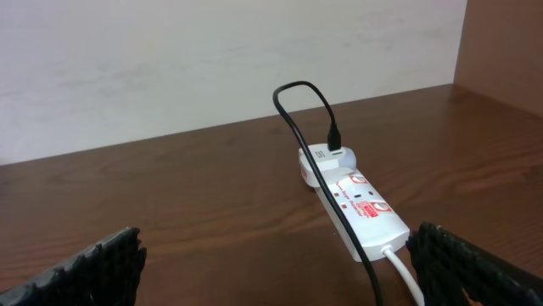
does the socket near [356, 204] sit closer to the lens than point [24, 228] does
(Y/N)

Y

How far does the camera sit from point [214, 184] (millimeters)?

Roughly 424 millimeters.

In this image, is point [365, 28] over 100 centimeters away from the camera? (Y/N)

N

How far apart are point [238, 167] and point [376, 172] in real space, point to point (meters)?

Roughly 0.214 meters in a straight line.

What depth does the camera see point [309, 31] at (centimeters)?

About 56.0 centimeters from the camera.

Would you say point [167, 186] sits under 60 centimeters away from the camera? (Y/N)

Y

